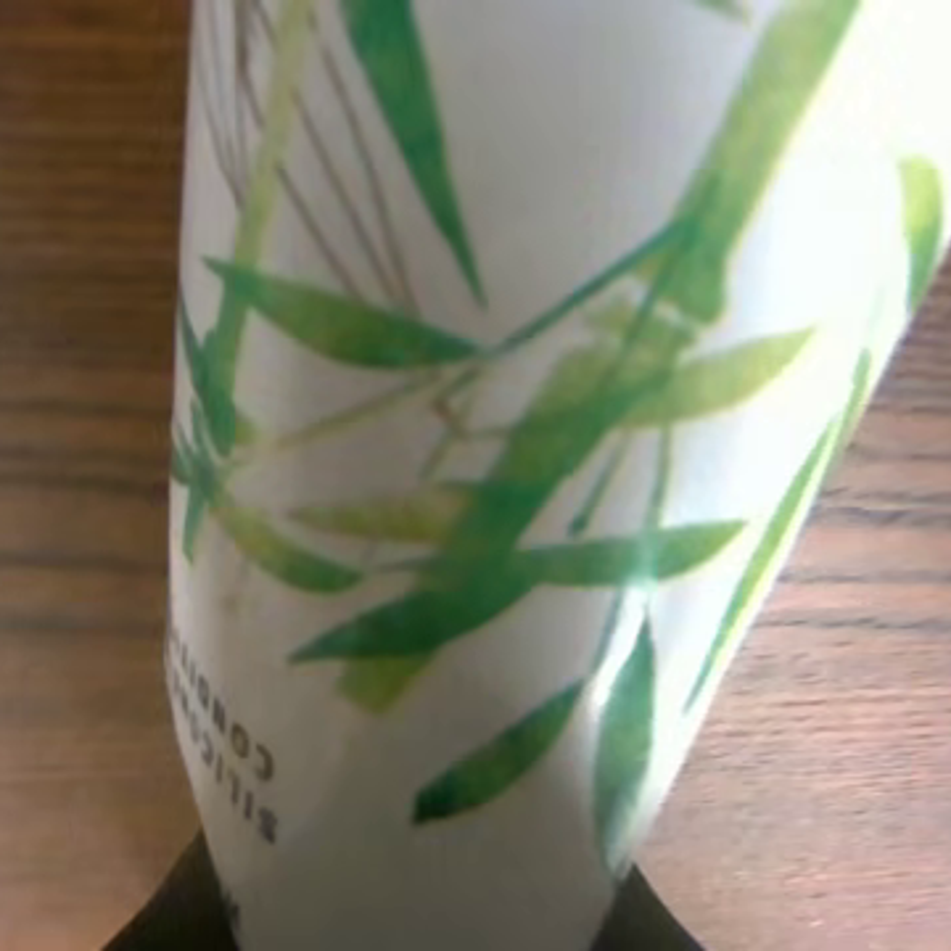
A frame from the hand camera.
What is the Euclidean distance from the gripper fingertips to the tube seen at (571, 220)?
It measures 66 mm.
